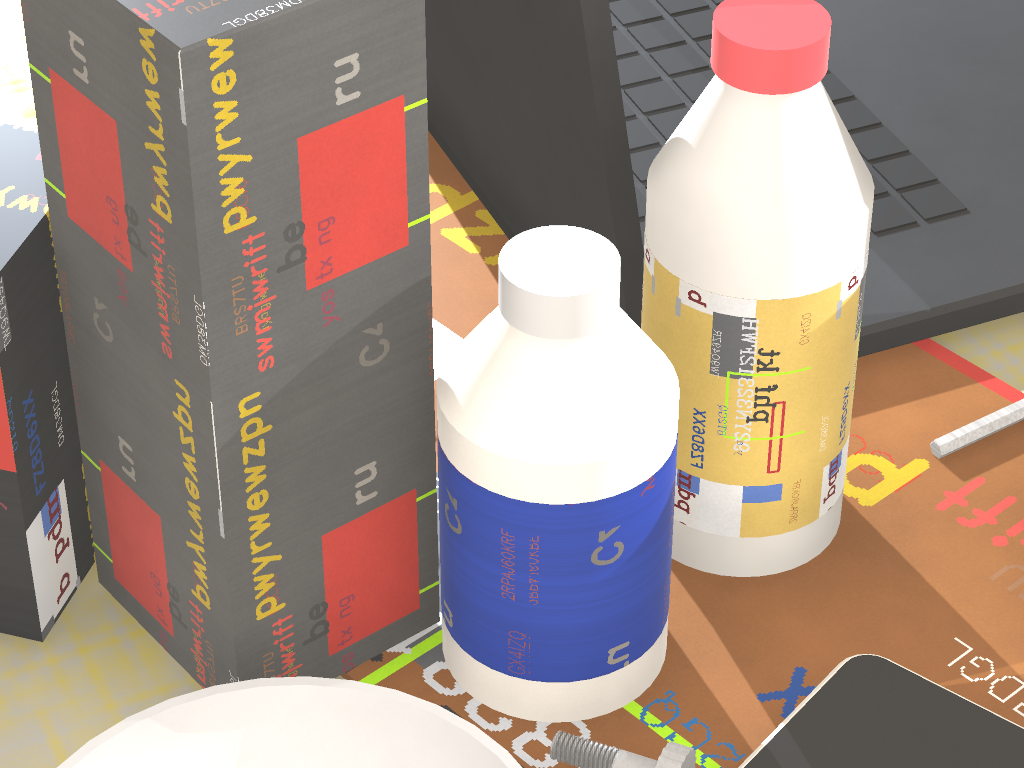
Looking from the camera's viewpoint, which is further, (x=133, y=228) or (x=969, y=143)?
(x=969, y=143)

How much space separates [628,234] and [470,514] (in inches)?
4.84

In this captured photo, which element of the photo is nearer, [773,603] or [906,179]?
[773,603]

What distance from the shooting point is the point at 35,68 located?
0.627 meters

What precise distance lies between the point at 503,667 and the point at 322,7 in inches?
7.63

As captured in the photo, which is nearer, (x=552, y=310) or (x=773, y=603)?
(x=552, y=310)

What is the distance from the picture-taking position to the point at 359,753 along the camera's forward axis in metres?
0.663

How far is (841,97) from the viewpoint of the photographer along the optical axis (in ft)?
2.994

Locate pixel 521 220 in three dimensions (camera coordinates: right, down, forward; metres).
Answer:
(0.003, -0.053, 0.840)

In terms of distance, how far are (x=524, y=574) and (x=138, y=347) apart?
11.3cm

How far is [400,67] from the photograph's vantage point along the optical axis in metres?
0.606

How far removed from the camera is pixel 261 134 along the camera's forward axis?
1.930 ft

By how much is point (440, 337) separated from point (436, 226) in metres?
0.061

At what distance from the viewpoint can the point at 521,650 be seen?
0.678m

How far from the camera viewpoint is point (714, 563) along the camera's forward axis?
0.736 metres

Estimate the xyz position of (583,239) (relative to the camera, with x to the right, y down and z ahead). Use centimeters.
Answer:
(1.8, -3.6, 64.4)

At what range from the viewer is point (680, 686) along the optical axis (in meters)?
0.704
